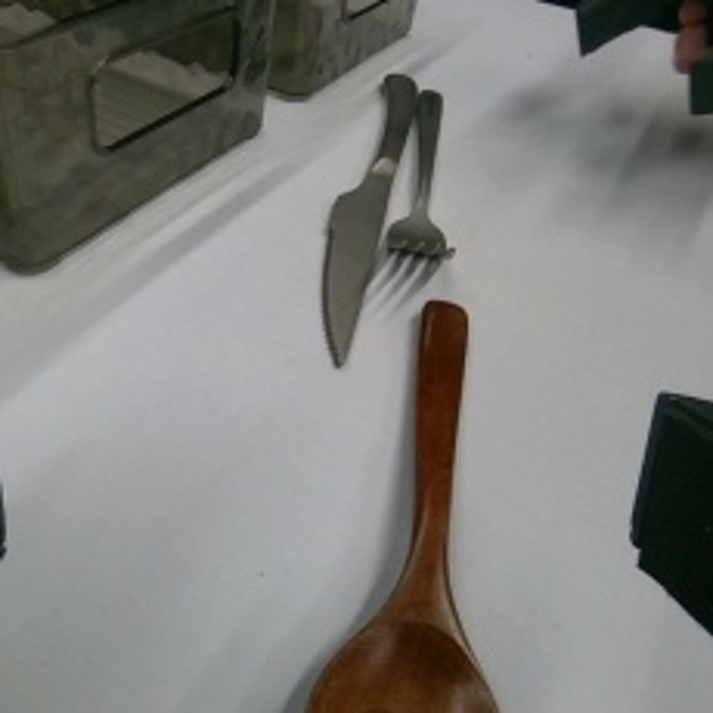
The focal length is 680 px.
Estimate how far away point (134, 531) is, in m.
0.167
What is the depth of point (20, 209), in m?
0.211
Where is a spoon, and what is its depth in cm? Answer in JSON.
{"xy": [401, 689], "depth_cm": 13.3}
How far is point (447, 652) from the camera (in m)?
0.139
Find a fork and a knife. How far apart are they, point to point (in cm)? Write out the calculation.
Fork: pixel (413, 240), depth: about 25.9 cm
Knife: pixel (361, 206), depth: about 27.3 cm
Difference across the image: about 2.5 cm
Depth difference = 27.3 - 25.9 = 1.4 cm
Straight-line distance = sqrt(difference across the image^2 + depth difference^2) = sqrt(2.5^2 + 1.4^2) = 2.9 cm
